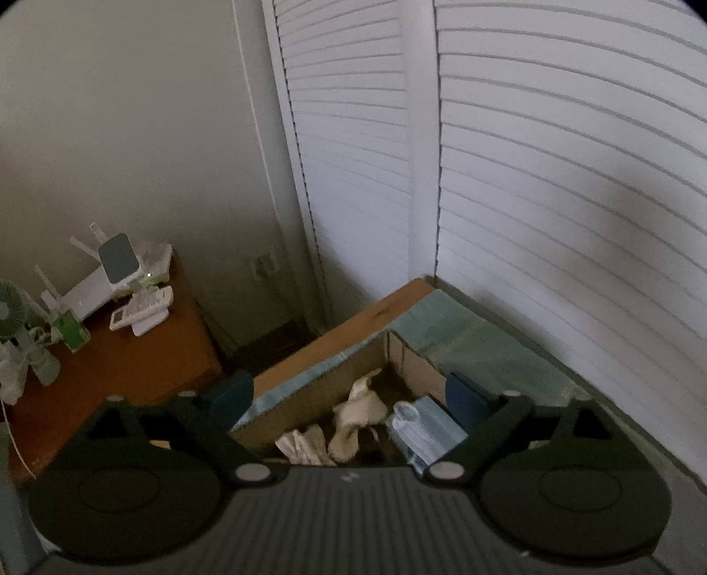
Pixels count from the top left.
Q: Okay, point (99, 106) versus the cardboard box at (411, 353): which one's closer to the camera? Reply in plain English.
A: The cardboard box at (411, 353) is closer to the camera.
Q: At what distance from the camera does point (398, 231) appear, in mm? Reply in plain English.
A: Estimated at 508 mm.
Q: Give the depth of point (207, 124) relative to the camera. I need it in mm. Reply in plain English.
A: Roughly 592 mm.
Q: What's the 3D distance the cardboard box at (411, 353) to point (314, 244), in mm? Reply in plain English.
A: About 642 mm apart.
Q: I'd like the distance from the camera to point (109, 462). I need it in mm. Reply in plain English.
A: I'd estimate 52 mm.
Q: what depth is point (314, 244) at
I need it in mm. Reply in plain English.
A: 846 mm from the camera.
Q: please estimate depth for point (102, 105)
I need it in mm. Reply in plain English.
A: 428 mm, roughly.
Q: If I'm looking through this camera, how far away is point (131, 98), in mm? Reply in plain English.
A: I'd estimate 461 mm.
